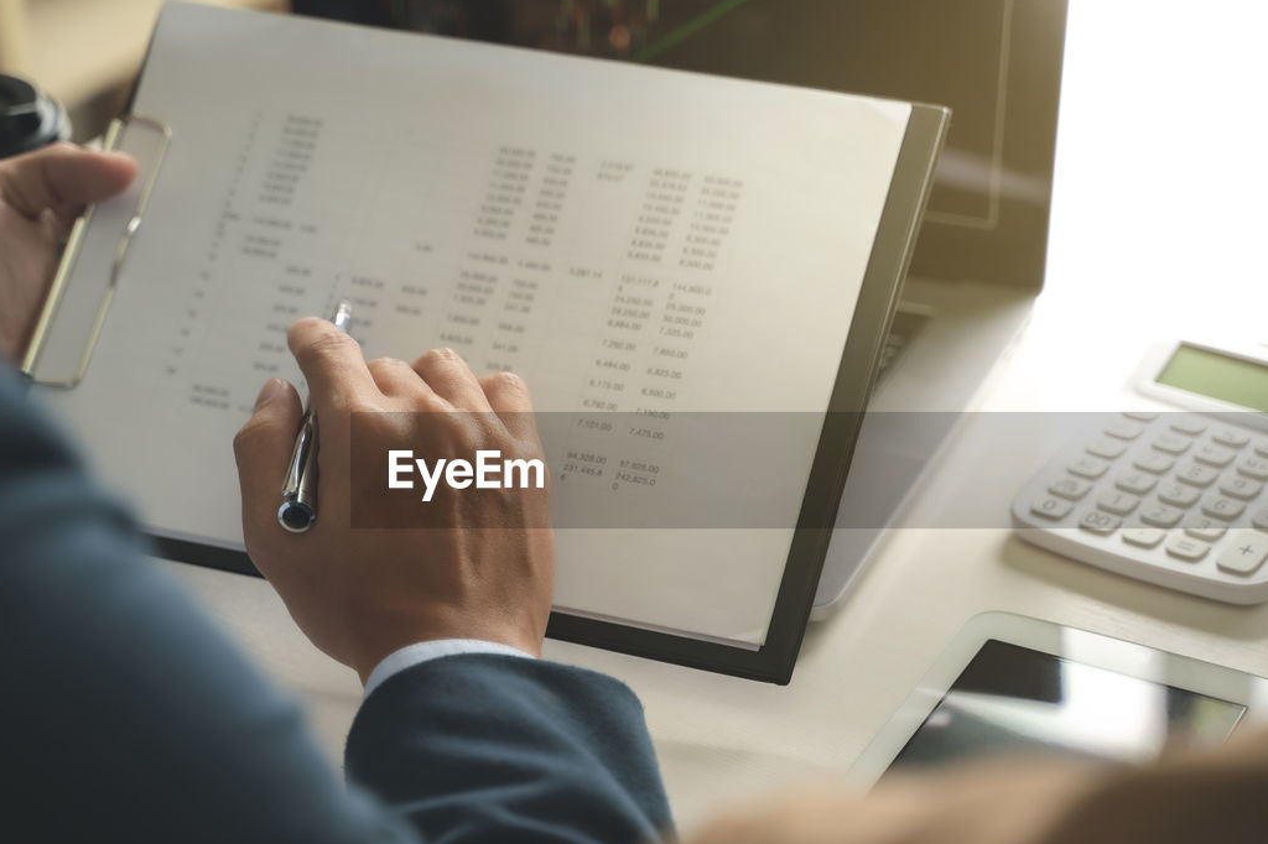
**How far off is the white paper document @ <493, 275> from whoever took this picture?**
Around 776 mm.

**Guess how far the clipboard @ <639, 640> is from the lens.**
Around 729 mm.

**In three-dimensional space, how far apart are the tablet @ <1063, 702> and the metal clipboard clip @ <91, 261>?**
Around 398 mm.

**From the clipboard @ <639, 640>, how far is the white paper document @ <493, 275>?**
Around 149 mm.

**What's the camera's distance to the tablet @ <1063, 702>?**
Around 712 mm.

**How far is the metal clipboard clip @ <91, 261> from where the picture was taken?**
Around 808 mm.

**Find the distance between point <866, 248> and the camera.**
Around 751 mm.

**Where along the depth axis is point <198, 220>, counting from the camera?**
Around 805 mm.

